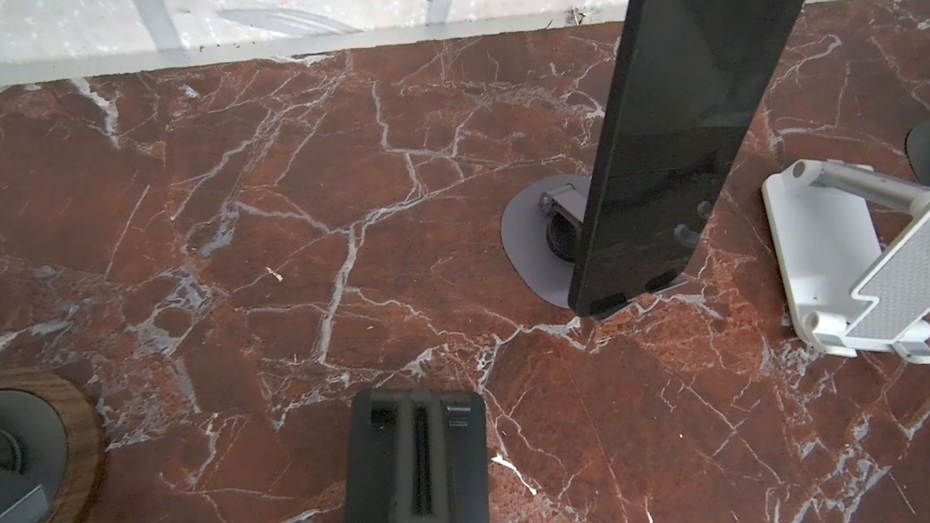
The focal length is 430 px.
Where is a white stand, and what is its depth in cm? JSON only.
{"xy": [861, 295], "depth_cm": 22.4}
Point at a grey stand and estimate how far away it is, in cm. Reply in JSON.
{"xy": [558, 194], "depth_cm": 26.2}
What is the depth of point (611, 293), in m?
0.215
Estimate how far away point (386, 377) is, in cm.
23.6
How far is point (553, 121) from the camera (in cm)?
29.9
